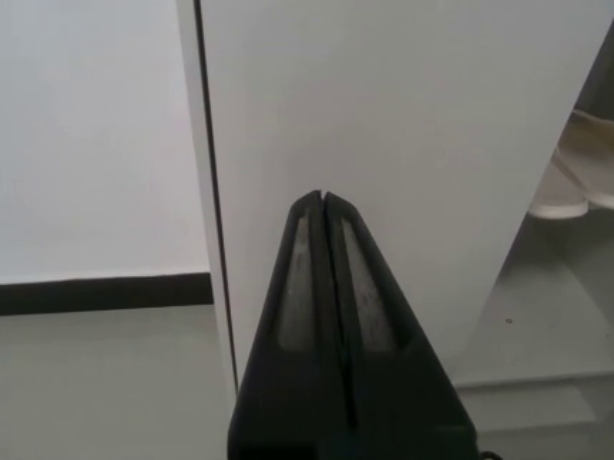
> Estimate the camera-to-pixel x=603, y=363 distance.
Approx. 64.9 centimeters
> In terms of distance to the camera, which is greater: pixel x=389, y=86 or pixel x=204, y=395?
Pixel x=204, y=395
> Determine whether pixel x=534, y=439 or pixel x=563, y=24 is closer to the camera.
Pixel x=563, y=24
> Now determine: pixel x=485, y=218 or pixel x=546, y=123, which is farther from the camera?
Pixel x=485, y=218
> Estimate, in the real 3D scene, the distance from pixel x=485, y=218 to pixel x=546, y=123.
Approx. 9.1 centimeters
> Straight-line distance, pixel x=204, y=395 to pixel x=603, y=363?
Approx. 57.0 centimeters
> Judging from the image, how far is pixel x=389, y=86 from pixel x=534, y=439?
Approx. 66.2 centimeters
